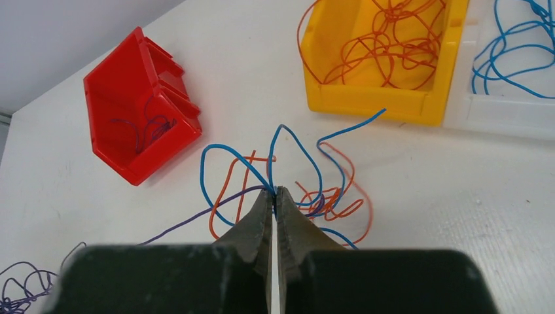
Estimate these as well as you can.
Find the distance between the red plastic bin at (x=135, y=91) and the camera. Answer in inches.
Approximately 17.7 in.

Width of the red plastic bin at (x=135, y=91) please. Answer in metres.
Approximately 0.174 m.

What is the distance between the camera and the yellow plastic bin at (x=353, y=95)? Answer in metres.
Approximately 0.254 m.

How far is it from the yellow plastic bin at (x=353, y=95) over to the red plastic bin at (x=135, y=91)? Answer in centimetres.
Approximately 35.7 cm.

